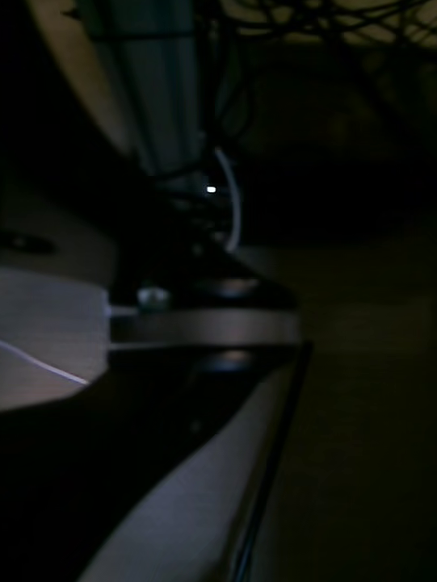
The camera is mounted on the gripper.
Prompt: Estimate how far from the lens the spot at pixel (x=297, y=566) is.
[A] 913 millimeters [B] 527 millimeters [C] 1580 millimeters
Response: B

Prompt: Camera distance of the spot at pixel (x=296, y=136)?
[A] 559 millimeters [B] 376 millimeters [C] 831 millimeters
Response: A

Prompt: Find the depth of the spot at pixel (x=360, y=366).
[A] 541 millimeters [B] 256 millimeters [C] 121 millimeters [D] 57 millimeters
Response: A

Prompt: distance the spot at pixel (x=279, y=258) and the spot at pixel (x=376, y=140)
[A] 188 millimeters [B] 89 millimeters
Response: A

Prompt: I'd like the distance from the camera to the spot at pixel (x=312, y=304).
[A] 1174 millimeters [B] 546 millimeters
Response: B

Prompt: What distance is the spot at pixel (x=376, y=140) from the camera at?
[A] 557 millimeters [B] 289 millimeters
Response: A

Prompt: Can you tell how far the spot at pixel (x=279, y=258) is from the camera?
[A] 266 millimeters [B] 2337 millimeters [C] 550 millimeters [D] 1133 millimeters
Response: C

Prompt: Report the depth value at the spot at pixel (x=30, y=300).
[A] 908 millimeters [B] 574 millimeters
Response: B

